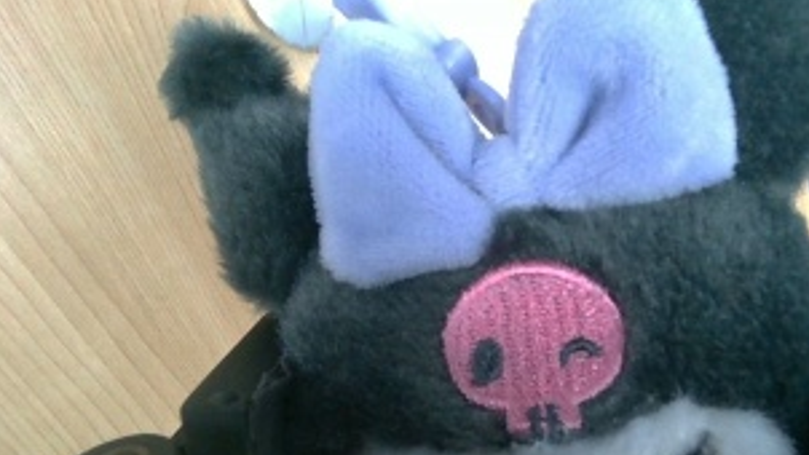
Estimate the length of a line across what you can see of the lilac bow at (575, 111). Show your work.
Actual size: about 4.6 cm
Edges: (311, 164), (727, 82)
Apparent size = sqrt((727 - 311)^2 + (164 - 82)^2) = 424 px
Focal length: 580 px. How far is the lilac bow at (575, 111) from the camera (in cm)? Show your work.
Distance from the camera = focal length * actual size / apparent size = 580 * 4.6 / 424 = 6.3 cm
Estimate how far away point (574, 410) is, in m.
0.066
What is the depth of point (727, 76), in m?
0.063
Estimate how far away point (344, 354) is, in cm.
7.0
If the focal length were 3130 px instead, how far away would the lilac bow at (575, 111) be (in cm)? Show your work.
Distance from the camera = focal length * actual size / apparent size = 3130 * 4.6 / 424 = 34.0 cm
